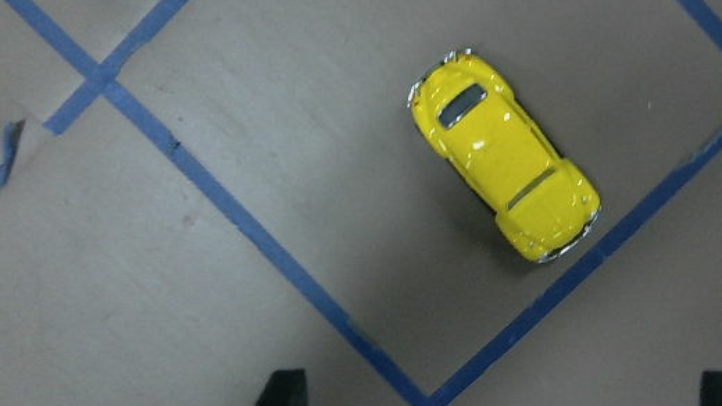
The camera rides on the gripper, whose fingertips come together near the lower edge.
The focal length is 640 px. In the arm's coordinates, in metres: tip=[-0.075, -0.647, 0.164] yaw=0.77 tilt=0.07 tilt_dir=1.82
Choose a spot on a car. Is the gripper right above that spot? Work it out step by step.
Car: at (506, 159)
Going straight down, the gripper lands at: (462, 247)
Error right in the picture ≈ 0.020 m
Error up in the picture ≈ 0.048 m
Picture right, in the arm's axes = (cos(yaw), sin(yaw)) = (cos(0.77), sin(0.77)) = (0.718, 0.696)
Picture up, in the arm's axes = (-sin(yaw), cos(yaw)) = (-0.696, 0.718)
Move = error right · picture right + error up · picture up = 0.020 · (0.718, 0.696) + 0.048 · (-0.696, 0.718) = (-0.019, 0.048) m
Goal = tip + move = (-0.075, -0.647) + (-0.019, 0.048) = (-0.094, -0.599) m
Length of the move = √((-0.019)² + 0.048²) = 0.052 m
Lined up (within 0.02 m)? 0.052 ≥ 0.02, so no
